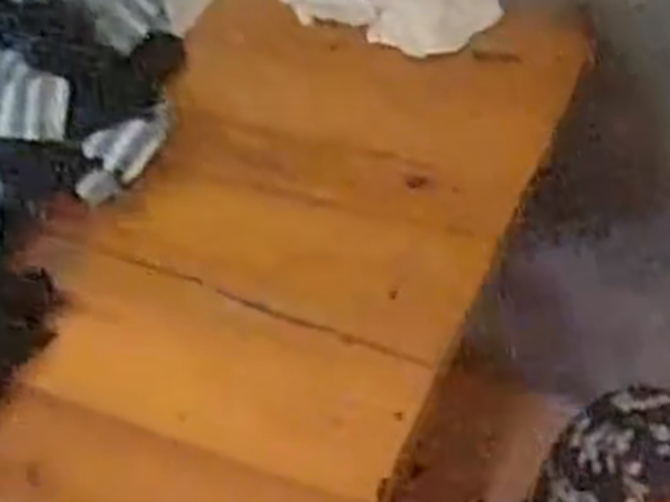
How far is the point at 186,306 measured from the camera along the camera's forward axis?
2.105 feet

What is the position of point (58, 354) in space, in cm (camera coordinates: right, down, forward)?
(-14.0, 5.2, 63.3)

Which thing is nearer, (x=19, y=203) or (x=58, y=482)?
(x=58, y=482)

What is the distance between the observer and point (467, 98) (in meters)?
0.722

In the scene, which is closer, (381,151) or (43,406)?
(43,406)

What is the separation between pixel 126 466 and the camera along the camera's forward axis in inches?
23.26

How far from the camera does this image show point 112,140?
68.3cm

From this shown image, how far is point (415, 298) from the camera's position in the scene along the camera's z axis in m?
0.629

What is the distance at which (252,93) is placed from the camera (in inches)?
28.92

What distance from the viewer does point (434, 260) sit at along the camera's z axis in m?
0.645

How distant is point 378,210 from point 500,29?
149mm

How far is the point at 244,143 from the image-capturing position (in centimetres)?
71.4

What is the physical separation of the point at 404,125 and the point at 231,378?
191 mm

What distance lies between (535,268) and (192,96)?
0.916 feet

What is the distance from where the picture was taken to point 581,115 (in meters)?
0.738

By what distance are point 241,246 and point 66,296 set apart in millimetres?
94

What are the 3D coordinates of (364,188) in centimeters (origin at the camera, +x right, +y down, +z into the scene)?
(1.7, -3.6, 67.7)

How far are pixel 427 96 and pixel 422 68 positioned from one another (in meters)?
0.019

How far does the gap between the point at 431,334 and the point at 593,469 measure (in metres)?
0.105

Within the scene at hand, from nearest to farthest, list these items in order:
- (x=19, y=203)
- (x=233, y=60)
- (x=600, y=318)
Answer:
(x=19, y=203)
(x=233, y=60)
(x=600, y=318)

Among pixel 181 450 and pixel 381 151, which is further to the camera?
pixel 381 151

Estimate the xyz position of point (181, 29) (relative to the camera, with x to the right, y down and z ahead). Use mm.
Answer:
(-95, -138, 746)

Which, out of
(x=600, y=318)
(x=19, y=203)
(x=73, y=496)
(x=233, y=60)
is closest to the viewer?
(x=73, y=496)
